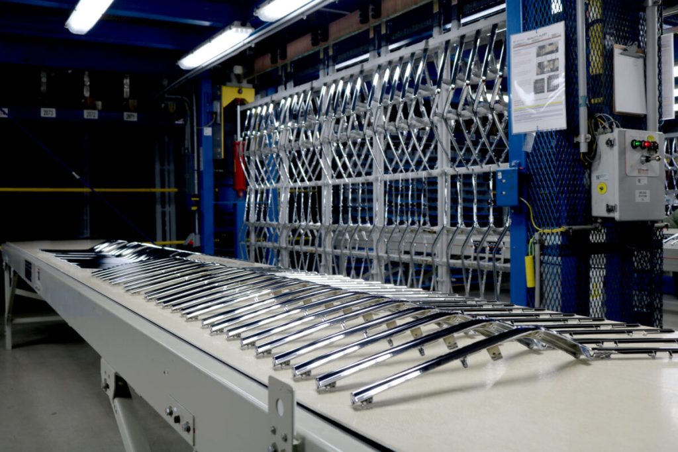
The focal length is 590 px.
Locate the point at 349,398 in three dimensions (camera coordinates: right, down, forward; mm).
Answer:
(16, 266, 917)

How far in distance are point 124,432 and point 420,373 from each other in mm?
1126

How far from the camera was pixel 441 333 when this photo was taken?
3.72ft

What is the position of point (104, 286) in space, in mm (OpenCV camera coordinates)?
(-922, 237, 2338)

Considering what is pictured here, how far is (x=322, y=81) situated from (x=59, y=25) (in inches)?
112

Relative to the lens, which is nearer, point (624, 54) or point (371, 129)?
point (624, 54)

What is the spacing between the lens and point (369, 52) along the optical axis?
5.61 meters

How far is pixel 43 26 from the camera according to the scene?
241 inches

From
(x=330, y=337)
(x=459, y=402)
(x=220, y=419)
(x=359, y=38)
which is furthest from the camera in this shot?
(x=359, y=38)

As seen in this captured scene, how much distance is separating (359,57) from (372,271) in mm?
2450

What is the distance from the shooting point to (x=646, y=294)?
10.7ft

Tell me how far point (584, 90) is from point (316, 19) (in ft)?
13.5

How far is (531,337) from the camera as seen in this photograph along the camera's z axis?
119cm

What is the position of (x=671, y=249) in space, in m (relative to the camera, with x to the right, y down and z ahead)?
(3.18, 0.22, 5.68)

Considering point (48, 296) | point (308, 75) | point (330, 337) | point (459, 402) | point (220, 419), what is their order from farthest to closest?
point (308, 75) → point (48, 296) → point (330, 337) → point (220, 419) → point (459, 402)

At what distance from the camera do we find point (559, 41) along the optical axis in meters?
2.91

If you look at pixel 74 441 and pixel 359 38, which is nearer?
pixel 74 441

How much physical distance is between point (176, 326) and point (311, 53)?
5.51 m

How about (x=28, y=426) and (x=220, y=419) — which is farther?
(x=28, y=426)

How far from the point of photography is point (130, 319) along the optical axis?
1644mm

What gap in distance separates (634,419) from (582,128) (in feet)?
7.84

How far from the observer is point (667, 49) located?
10.8 ft

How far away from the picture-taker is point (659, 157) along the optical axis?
3049 mm
